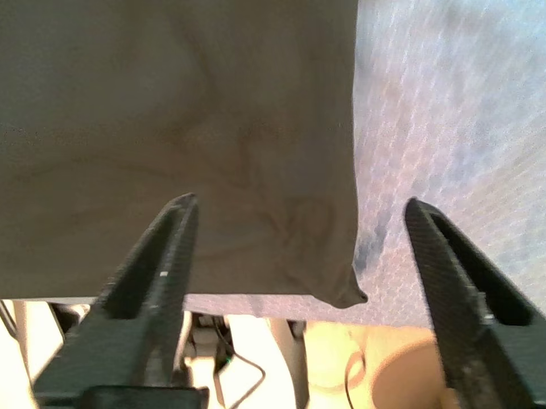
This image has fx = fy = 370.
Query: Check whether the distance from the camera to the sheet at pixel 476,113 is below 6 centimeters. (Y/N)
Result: N.
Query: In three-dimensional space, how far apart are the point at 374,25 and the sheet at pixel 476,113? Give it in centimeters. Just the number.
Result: 5.7
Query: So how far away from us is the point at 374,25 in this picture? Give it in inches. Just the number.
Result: 5.5
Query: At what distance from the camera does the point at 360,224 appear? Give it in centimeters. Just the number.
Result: 18.8
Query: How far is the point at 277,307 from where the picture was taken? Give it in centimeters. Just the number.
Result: 21.7
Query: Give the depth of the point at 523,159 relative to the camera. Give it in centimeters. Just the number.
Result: 16.0
